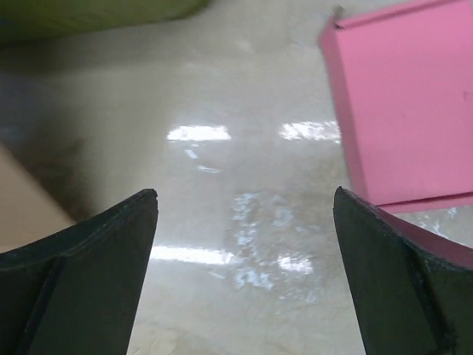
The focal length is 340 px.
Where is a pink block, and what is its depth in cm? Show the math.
Position in the image: (406, 64)
Edges: (393, 7), (435, 207)
Size in pixels = sqrt((435 - 393)^2 + (207 - 7)^2) = 204 px
Real size: about 12.8 cm
Depth = focal length * real size / size in pixels = 340 * 12.8 / 204 = 21.3 cm
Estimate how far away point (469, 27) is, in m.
0.199
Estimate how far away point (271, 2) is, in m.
0.256
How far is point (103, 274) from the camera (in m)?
0.093
